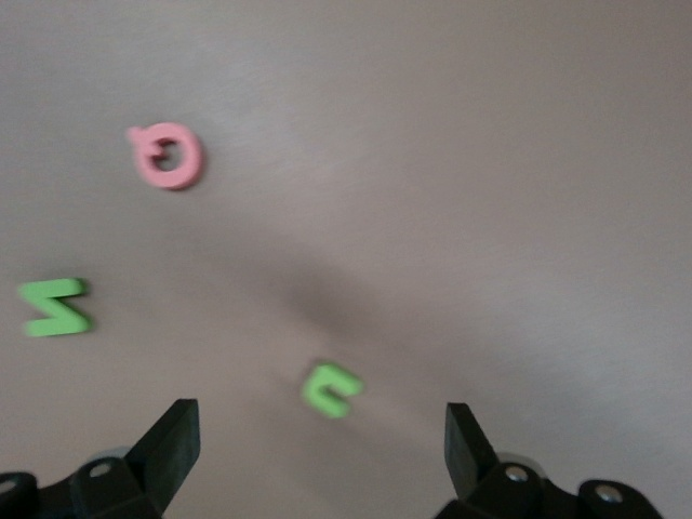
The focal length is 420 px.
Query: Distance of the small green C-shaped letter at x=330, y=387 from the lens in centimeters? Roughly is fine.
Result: 23
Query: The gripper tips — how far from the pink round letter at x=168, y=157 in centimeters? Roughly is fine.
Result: 16
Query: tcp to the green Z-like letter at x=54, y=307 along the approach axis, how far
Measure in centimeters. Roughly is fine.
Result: 6
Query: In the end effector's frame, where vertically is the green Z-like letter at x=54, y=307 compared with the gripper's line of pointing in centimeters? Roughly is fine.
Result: up 3
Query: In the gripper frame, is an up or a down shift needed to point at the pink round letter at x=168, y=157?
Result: up
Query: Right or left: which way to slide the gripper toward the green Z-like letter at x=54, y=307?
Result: left
